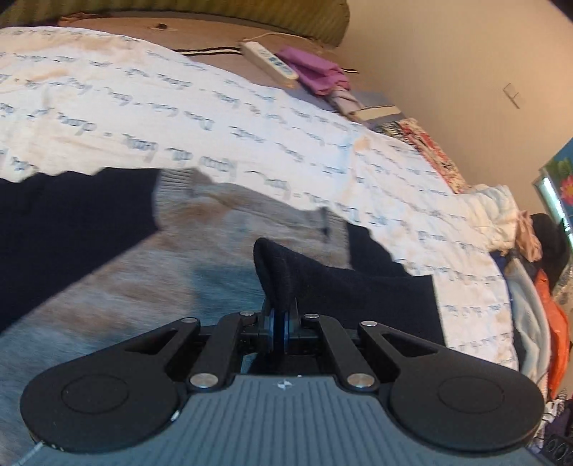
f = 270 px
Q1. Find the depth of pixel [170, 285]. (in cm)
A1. That's 18.2 centimeters.

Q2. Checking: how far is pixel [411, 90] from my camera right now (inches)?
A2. Depth: 57.5 inches.

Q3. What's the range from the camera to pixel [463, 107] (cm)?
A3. It's 132.3 centimeters away.

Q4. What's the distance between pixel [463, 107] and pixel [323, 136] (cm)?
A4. Close to 162.7 centimeters.

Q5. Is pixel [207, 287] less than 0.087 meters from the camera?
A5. no

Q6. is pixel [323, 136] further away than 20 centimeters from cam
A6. yes

